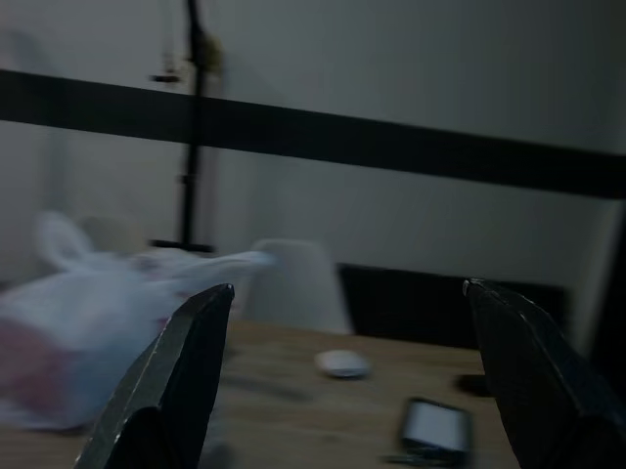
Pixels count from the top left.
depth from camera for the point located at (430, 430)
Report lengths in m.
0.487
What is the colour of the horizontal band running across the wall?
Black.
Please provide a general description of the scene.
The photo shows a dimly lit, blurry room with a wooden-topped table, on which several items rest, including a plastic bag at the left and a small, rounded, pale object near the middle. Two dark gripper fingers extend into the view from the lower part of the image. Behind the table are a pale chair, a dark upright pole and a light wall crossed by a dark horizontal band.
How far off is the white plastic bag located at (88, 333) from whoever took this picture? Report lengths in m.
0.341
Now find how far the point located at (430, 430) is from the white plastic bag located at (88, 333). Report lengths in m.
0.403
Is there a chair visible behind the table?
Yes, a chair is visible behind the table.
